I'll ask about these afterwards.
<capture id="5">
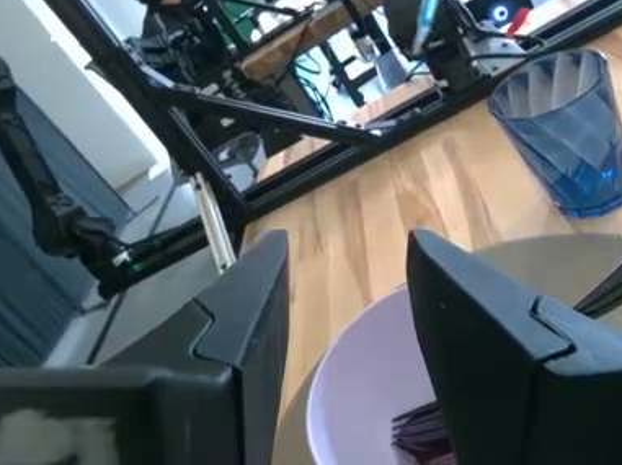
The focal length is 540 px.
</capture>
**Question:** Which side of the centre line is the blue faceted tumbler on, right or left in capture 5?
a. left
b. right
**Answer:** b

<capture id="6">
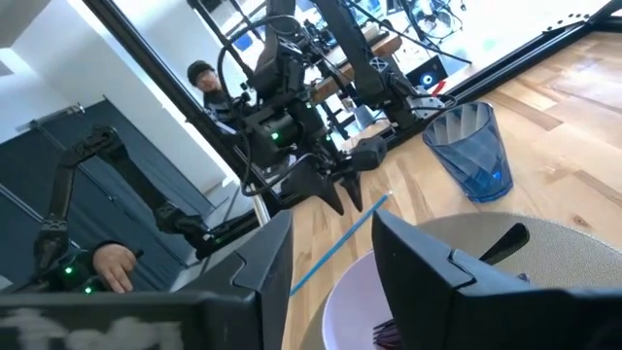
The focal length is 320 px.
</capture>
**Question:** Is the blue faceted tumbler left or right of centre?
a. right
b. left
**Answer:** a

